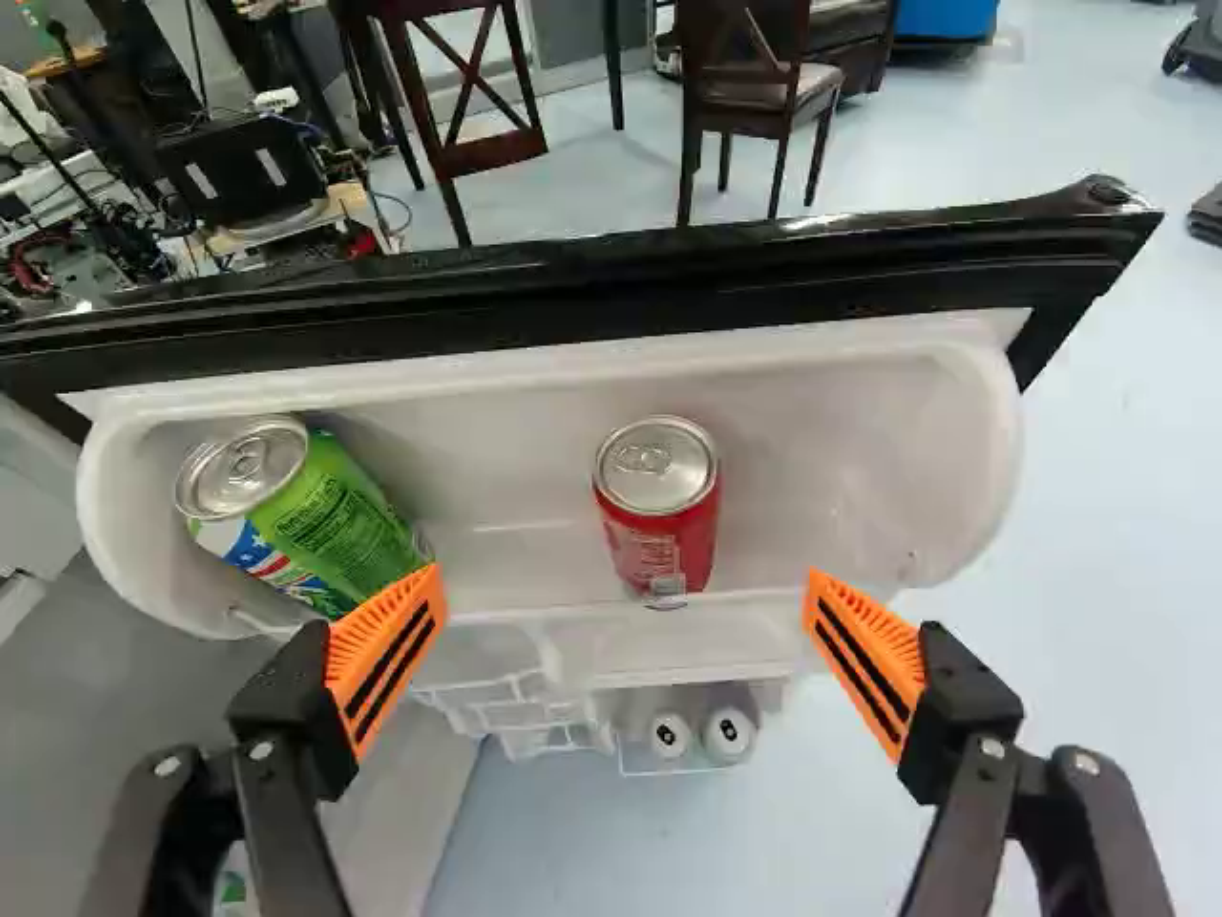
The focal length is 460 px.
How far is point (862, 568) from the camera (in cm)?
24.9
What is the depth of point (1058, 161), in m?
1.932
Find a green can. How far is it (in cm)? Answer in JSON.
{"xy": [338, 528], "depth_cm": 19.9}
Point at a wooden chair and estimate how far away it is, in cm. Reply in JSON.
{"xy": [760, 83], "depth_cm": 135.4}
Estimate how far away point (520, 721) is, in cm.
50.5
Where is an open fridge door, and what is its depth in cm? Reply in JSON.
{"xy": [631, 285], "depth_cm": 16.3}
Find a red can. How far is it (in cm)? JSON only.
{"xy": [657, 516], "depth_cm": 18.2}
